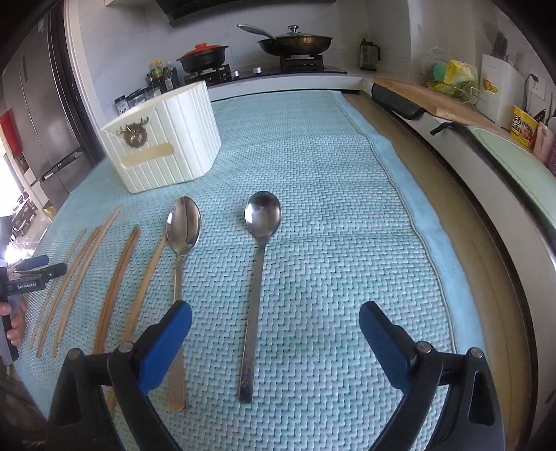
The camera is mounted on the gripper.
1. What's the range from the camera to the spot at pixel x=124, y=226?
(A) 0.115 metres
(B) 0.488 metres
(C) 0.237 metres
C
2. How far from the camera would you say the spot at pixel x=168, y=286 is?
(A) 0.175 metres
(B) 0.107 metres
A
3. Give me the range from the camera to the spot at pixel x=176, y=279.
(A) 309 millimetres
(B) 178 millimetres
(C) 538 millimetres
B
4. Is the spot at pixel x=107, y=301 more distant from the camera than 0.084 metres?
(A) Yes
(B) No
A
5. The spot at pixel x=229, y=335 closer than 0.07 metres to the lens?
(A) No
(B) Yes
A
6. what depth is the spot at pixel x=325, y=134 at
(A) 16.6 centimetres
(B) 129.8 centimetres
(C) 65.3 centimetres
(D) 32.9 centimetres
D
